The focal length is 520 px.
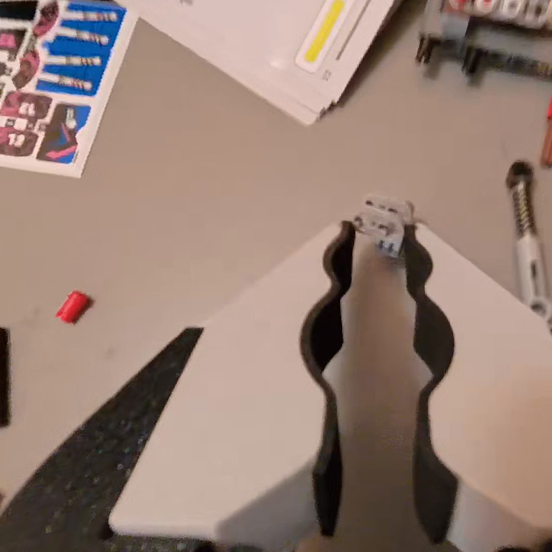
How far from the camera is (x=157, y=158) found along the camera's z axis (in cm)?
19.7

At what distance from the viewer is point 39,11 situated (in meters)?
0.230

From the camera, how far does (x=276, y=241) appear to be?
176 mm

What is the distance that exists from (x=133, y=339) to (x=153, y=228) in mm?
38

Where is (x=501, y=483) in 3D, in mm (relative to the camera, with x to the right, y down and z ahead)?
(30, 28, 64)

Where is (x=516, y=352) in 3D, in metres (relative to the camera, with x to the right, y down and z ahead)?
(0.042, 0.013, 0.084)

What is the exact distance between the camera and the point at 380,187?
0.173m

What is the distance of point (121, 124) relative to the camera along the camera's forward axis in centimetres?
20.4

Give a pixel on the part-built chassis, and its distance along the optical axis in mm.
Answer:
(545, 2), 155 mm

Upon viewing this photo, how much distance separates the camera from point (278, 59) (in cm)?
19.2

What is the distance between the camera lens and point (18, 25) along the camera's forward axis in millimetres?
229

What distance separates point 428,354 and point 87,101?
16.7 centimetres

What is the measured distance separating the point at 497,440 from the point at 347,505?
8.7 cm

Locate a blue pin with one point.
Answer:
(391, 248)

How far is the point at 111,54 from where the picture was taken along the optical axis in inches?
8.48
